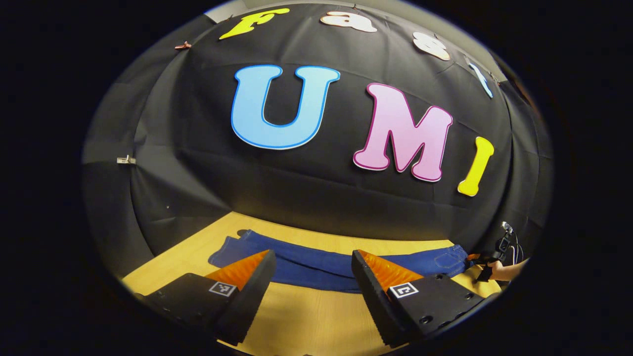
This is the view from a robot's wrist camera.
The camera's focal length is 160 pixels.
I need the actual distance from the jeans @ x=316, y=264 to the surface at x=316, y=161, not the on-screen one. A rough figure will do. The Euclidean distance from the jeans @ x=316, y=264 to the surface at x=316, y=161 measures 13in.
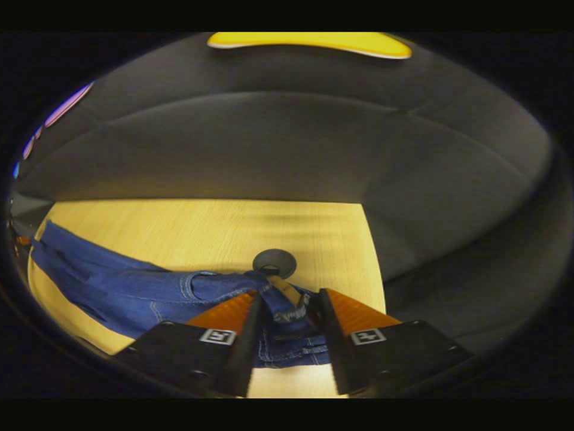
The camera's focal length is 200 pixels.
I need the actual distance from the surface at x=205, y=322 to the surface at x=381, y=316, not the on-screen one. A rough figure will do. The Euclidean distance from the surface at x=205, y=322 to the surface at x=381, y=316 measures 4in.
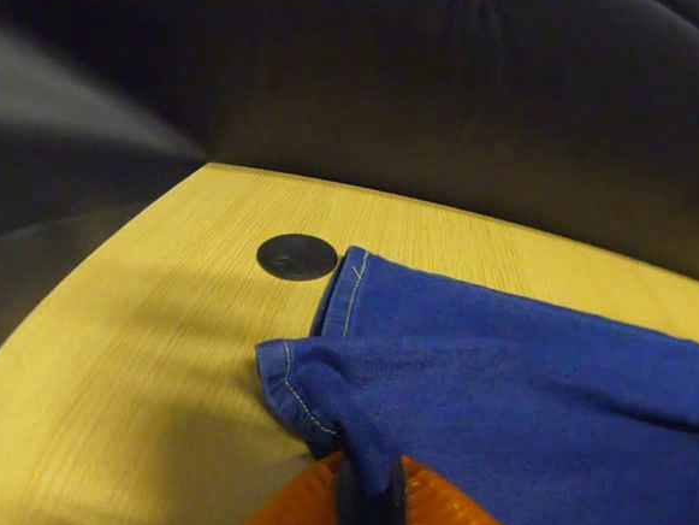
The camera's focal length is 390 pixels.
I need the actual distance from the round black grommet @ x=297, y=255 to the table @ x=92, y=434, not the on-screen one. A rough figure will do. The Euclidean distance from the round black grommet @ x=297, y=255 to the table @ x=92, y=434 measures 7in.
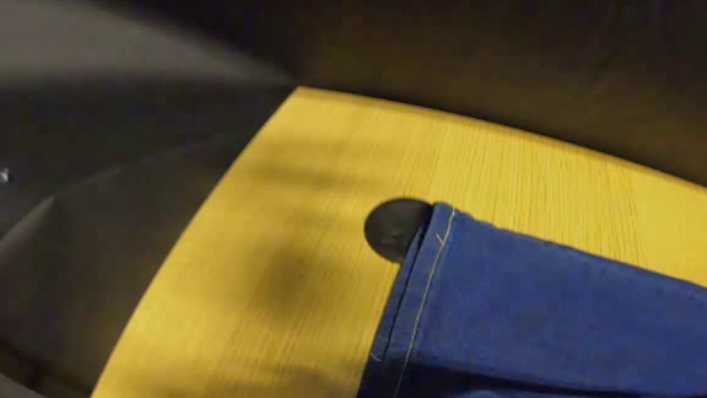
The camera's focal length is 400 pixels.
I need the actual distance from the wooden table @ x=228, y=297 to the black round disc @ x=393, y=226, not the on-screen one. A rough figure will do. The Euclidean distance from the wooden table @ x=228, y=297 to the black round disc @ x=393, y=226 measures 5in.
